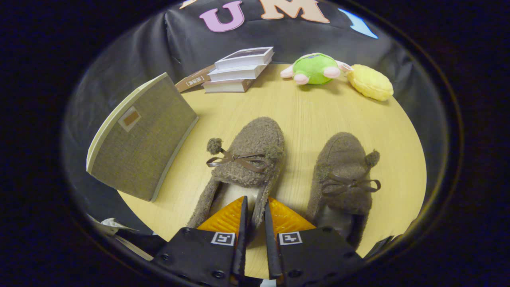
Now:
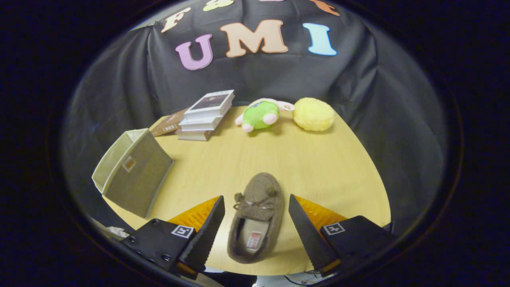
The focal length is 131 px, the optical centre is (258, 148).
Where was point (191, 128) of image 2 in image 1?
[224, 78]
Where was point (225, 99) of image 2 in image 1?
[266, 51]
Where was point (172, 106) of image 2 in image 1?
[197, 67]
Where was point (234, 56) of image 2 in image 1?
[271, 19]
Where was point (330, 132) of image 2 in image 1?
[387, 105]
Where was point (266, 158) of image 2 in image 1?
[328, 116]
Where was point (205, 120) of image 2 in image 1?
[244, 68]
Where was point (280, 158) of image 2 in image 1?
[345, 120]
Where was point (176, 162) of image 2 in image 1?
[201, 117]
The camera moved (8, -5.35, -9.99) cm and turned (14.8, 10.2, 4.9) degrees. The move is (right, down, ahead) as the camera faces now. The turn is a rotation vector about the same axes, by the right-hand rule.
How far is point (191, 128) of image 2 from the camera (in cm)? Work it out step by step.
In image 1: (224, 78)
Lens distortion: too large to triangulate
Depth by eye ≈ 46.8 cm
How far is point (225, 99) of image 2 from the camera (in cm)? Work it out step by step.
In image 1: (266, 51)
Lens distortion: too large to triangulate
Depth by eye ≈ 53.5 cm
